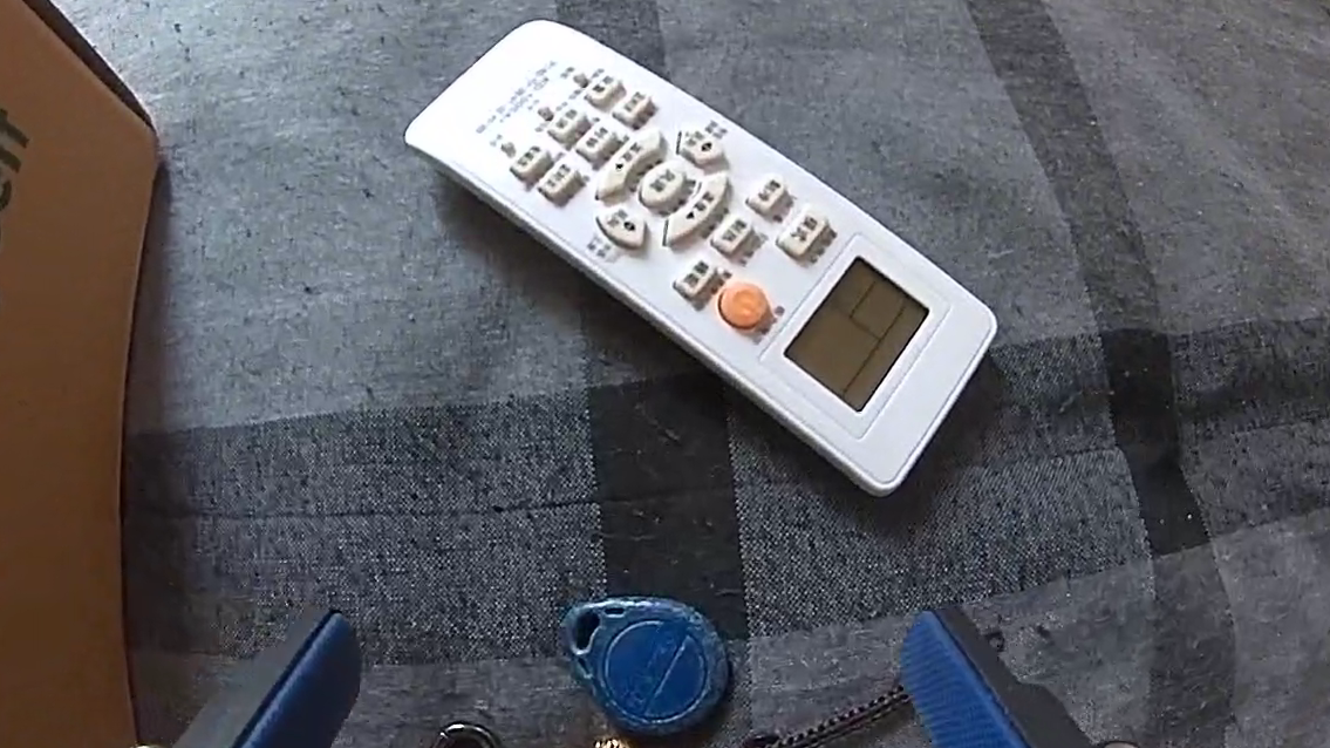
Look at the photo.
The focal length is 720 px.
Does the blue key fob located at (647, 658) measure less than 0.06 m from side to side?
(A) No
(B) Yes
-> B
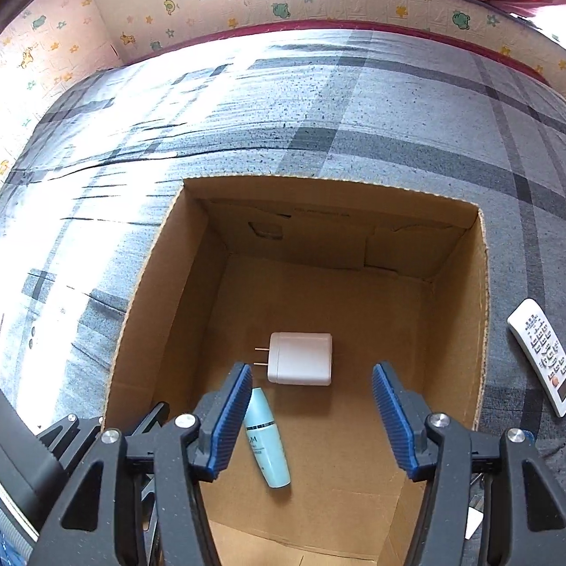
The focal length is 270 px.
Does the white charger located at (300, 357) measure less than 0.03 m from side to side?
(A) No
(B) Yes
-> A
